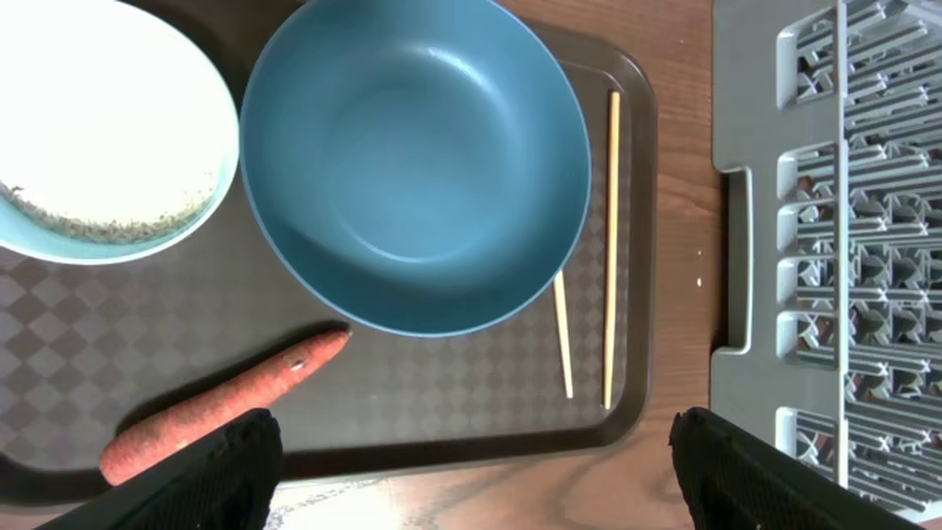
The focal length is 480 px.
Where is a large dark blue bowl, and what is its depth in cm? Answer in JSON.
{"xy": [417, 159], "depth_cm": 30.8}
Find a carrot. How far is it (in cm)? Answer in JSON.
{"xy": [181, 424], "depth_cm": 23.6}
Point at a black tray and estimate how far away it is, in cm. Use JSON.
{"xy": [128, 333], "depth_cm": 25.0}
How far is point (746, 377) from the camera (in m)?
0.369
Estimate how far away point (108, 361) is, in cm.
24.6
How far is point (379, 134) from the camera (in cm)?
29.9
